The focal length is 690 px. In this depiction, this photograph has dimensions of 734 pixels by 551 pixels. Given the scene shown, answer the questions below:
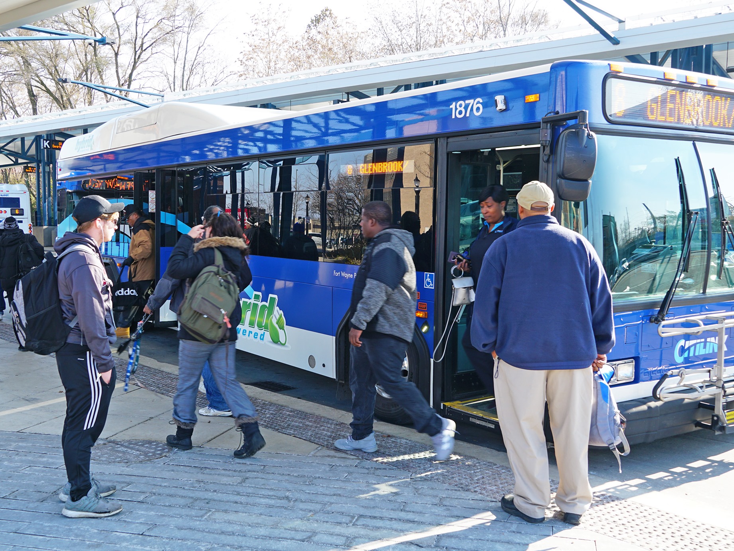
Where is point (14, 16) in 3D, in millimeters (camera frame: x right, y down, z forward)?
(-4503, -3301, 8934)

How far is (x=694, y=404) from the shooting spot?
4.97 metres

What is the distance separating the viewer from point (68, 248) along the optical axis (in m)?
3.97

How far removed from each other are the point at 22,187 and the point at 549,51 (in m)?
28.2

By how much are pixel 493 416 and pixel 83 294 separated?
302 cm

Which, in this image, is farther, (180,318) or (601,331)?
(180,318)

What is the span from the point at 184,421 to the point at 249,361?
4047 mm

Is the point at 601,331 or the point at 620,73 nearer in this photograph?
the point at 601,331

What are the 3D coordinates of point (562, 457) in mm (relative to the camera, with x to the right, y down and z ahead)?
(1116, 1036, 3907)

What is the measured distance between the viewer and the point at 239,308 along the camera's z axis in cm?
529

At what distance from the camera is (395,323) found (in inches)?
195

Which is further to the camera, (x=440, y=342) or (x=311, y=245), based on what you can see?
(x=311, y=245)

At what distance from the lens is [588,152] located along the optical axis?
4274 mm

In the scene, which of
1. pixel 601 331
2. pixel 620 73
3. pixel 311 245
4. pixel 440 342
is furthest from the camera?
pixel 311 245

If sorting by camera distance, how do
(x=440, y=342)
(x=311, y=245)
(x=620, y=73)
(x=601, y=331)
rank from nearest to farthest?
(x=601, y=331) → (x=620, y=73) → (x=440, y=342) → (x=311, y=245)

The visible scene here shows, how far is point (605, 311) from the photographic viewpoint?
387 cm

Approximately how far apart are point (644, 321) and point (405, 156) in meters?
2.35

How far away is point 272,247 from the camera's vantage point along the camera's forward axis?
7.54 m

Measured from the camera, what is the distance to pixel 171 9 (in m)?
41.0

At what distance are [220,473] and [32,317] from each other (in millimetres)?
1629

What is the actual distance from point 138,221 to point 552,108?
678 centimetres

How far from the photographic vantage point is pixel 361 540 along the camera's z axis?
366 cm

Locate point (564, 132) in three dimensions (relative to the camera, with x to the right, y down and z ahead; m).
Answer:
(1.27, -0.91, 4.39)
